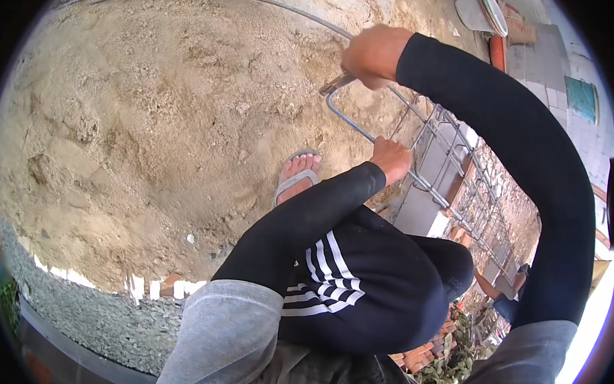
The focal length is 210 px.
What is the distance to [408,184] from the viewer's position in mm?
805

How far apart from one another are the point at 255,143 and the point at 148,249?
39.5cm

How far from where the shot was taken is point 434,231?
65.8cm

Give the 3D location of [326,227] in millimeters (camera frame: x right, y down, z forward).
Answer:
(30, 53, 312)

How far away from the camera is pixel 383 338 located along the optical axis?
17.7 centimetres

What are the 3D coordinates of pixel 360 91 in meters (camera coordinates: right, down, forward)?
(0.171, -0.323, 0.600)

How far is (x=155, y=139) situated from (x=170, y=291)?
1.472 ft

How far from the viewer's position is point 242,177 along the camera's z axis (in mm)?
520

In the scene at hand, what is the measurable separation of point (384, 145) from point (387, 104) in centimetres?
34.8

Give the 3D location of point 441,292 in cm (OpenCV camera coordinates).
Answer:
(15.4, 11.0, 17.9)

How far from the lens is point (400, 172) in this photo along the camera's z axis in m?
0.37

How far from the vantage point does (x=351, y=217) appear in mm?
352

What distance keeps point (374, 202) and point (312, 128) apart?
371mm

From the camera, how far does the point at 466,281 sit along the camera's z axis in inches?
11.78

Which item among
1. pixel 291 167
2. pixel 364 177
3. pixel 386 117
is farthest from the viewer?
pixel 386 117

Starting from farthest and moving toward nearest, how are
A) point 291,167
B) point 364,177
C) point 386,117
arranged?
point 386,117
point 291,167
point 364,177

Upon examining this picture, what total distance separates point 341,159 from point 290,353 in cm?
56.7

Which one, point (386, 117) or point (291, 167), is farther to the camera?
point (386, 117)

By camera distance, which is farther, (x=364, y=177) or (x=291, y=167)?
(x=291, y=167)

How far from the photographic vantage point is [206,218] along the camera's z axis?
51.0 cm

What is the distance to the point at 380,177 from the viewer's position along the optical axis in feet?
1.15

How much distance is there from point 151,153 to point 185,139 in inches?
3.13

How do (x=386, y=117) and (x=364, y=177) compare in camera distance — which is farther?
(x=386, y=117)
